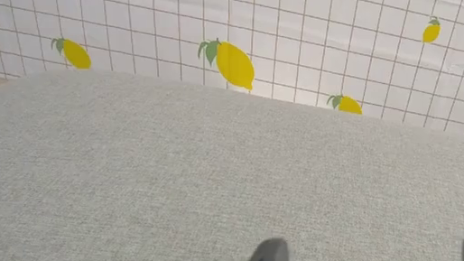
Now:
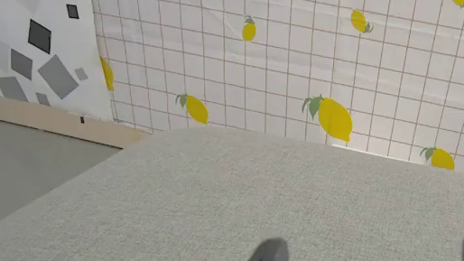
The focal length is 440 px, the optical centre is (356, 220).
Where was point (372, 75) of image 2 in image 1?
[272, 17]
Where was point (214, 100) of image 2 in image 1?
[96, 45]
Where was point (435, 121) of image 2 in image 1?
[340, 67]
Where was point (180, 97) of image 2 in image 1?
[56, 42]
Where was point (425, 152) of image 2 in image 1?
[332, 100]
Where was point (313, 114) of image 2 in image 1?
[211, 60]
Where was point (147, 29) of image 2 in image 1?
out of view
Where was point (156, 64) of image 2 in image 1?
[24, 3]
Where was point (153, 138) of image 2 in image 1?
[13, 83]
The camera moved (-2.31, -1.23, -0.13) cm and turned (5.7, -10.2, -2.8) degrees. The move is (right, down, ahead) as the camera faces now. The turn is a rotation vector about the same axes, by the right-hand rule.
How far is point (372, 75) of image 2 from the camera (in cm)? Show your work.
Same point in image 1: (272, 17)
Lens distortion: small
Without the rotation = (272, 17) rotated by (-5.7, 10.2, 2.8) degrees = (361, 69)
Shift in x = 361 - 372 = -11 px
Pixels from centre = 361 - 356 = 5 px
Depth = (focal length * move right - pixels from centre * move ahead) / shift = (440 * (-2.31) - 5 * (-0.13)) / (-11) = (-1016.4 - (-0.65)) / (-11) = -1015.75 / (-11) = 92.3 cm
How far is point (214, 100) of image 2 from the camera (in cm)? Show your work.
Same point in image 1: (96, 45)
Lens distortion: small
Without the rotation = (96, 45) rotated by (-5.7, 10.2, 2.8) degrees = (206, 96)
Shift in x = 206 - 214 = -8 px, too small to triangulate
Depth ≈ 101.7 cm
